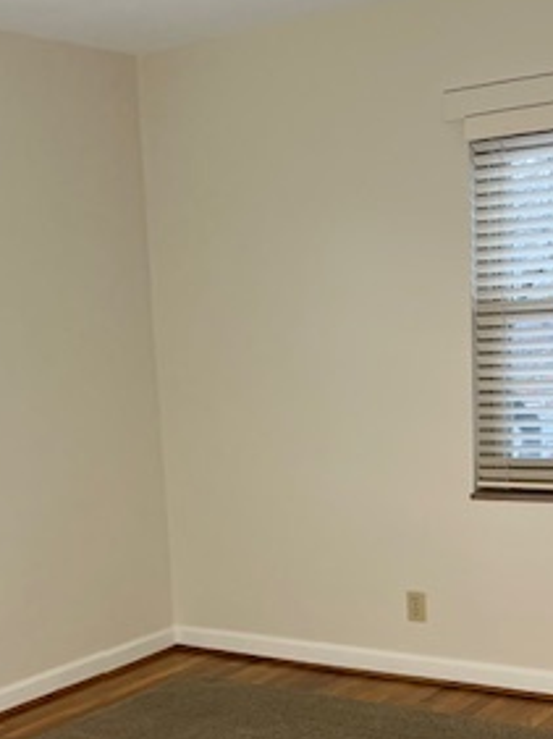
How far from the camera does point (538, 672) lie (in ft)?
14.4

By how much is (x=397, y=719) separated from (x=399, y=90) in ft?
7.21

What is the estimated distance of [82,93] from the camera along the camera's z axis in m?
4.96

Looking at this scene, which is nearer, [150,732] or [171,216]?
[150,732]

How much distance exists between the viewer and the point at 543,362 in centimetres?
437

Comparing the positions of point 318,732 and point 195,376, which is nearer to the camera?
point 318,732

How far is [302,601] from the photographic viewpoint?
4.96 metres

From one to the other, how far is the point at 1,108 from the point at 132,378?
1.18 meters

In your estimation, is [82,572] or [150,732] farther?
[82,572]

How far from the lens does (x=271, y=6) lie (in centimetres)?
457

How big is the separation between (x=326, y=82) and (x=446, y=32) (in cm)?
49

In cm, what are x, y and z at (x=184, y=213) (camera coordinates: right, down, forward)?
(-37, -62, 516)

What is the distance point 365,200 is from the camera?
15.4 ft

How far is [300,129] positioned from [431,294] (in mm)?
826

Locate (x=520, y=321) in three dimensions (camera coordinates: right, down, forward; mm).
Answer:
(836, -158, 4413)

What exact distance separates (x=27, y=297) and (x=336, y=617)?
1711 millimetres

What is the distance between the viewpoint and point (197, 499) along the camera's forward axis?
523 centimetres

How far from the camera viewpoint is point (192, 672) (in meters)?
4.92

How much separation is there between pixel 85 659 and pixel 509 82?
2.63 m

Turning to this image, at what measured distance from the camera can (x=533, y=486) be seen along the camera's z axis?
4.42m

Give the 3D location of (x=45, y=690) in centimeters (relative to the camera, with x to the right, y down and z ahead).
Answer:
(-88, 122, 463)
